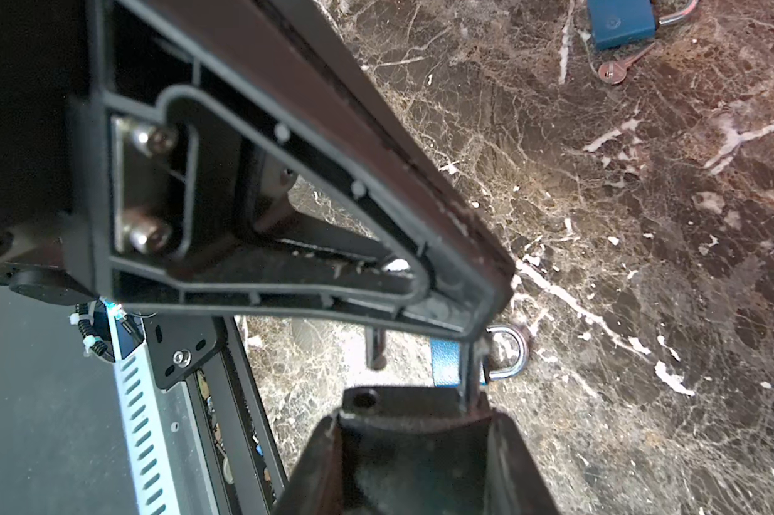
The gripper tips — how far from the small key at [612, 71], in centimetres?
about 29.2 centimetres

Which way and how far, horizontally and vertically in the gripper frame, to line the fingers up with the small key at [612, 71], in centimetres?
right: 15.1 centimetres, up: 2.6 centimetres

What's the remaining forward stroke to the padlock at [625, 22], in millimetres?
about 258 millimetres

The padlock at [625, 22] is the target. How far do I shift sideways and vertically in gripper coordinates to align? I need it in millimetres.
right: 157 millimetres, up: 56 millimetres

